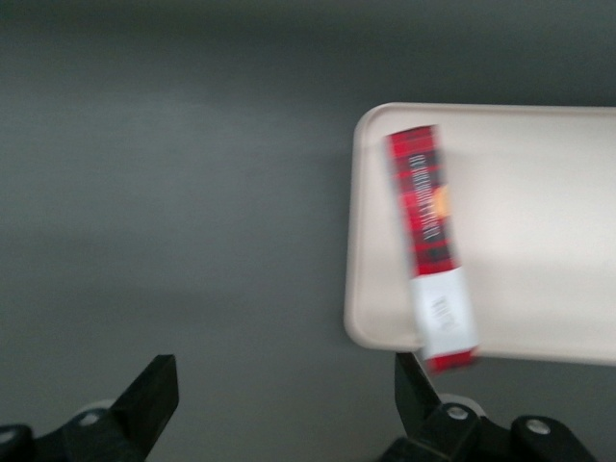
**Question:** Let me know whether the spot at [593, 296] is farther from the camera than 40 inches. Format: JSON
**Answer:** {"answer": false}

**Question:** What's the z-distance of the spot at [247, 387] from the camera (inches)? Format: JSON
**Answer:** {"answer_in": 17.5}

**Question:** Q: distance between the spot at [269, 351] and the spot at [395, 293] (inches)? Format: JSON
**Answer:** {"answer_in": 6.4}

**Question:** How far does the spot at [195, 92] lie from the point of view of this shot (inches)? Format: JSON
**Answer:** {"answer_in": 16.0}

**Question:** What's the camera depth reading for the spot at [269, 351] (inches)? Format: JSON
**Answer:** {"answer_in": 17.2}

**Question:** From the camera, how far is the spot at [393, 111] (inches)? Format: JSON
**Answer:** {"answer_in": 15.3}

**Question:** distance from camera to the spot at [494, 17] (inches)? Format: JSON
**Answer:** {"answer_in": 14.6}

